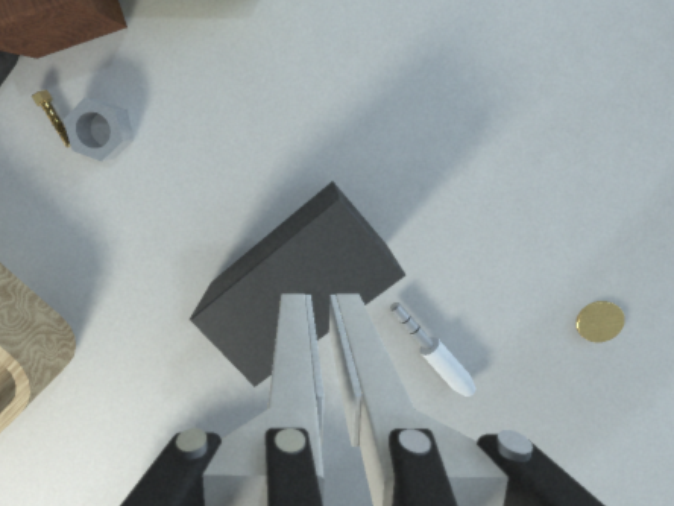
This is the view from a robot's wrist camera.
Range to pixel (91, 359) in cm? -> 22.3 cm
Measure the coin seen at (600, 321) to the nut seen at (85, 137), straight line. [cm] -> 27.4 cm
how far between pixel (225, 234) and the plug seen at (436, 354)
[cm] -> 12.4 cm
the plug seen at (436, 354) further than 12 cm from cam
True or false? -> true
